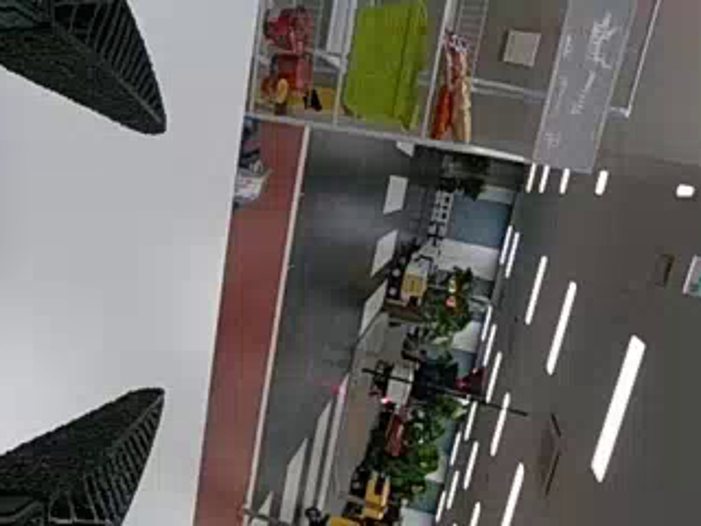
Of pixel (x=544, y=336) and pixel (x=599, y=481), the more distant from the viewpoint is pixel (x=544, y=336).
From the lens, pixel (x=75, y=301) is about 37 centimetres away.
Measured from the camera, pixel (x=283, y=218) is 311 centimetres away.
Pixel (x=605, y=71) lies at a distance from pixel (x=283, y=218) of about 208 centimetres.
Of pixel (x=605, y=71) and pixel (x=686, y=266), the one sitting further away is pixel (x=686, y=266).
From the viewpoint of this photo, pixel (x=301, y=90) is 156 centimetres away.
